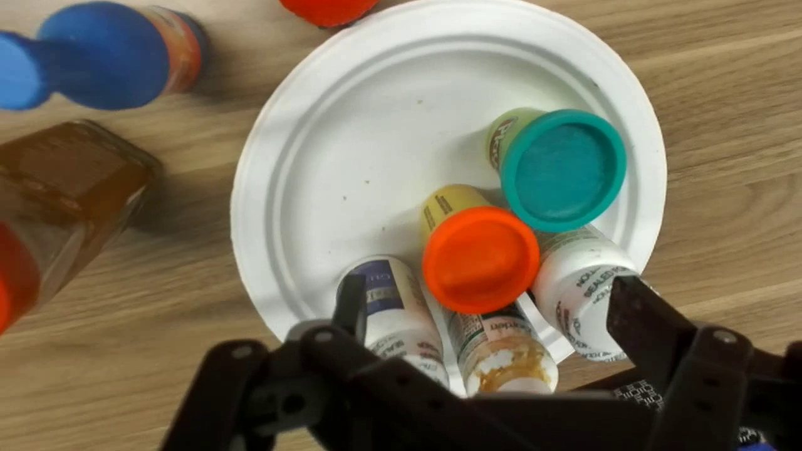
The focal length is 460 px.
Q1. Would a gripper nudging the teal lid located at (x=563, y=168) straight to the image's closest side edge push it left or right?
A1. right

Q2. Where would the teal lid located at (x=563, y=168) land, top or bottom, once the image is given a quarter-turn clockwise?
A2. bottom

